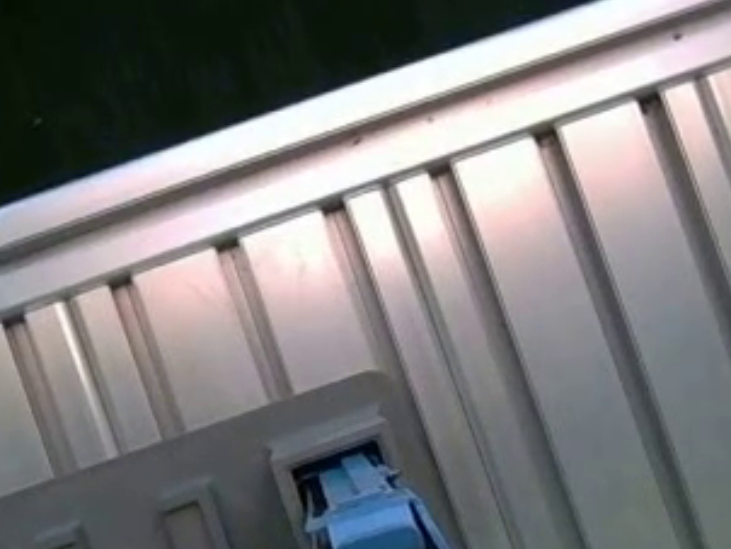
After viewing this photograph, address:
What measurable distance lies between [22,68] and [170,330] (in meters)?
0.928

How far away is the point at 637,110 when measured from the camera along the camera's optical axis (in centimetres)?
35.0

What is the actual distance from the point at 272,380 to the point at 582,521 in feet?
0.392

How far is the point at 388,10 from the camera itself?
1.191 metres

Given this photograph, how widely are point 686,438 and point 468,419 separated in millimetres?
78

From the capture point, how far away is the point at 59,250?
13.13 inches

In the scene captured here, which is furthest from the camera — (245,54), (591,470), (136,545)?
(245,54)

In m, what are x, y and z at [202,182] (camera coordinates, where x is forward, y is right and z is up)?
(0.337, -0.058, 0.032)

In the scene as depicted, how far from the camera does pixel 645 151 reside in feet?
1.145

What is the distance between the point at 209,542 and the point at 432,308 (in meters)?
0.111

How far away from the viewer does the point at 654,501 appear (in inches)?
13.32

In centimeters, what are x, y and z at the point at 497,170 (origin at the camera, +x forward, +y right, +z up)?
(34.5, 4.6, 3.6)

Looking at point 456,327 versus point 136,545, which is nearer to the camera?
point 136,545

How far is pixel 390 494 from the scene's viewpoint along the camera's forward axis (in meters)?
0.201

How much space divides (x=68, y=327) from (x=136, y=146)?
0.859 meters

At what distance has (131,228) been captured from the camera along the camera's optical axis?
1.100 feet

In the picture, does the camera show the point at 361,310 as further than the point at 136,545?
Yes

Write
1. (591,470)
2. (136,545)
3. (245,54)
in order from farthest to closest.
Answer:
(245,54) → (591,470) → (136,545)

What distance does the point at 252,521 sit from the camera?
319mm

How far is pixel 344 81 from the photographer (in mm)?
1182

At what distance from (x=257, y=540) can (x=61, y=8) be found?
99.4 cm

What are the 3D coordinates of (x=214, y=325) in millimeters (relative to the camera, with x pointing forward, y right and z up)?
(333, -53, -18)

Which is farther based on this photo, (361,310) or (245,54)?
(245,54)
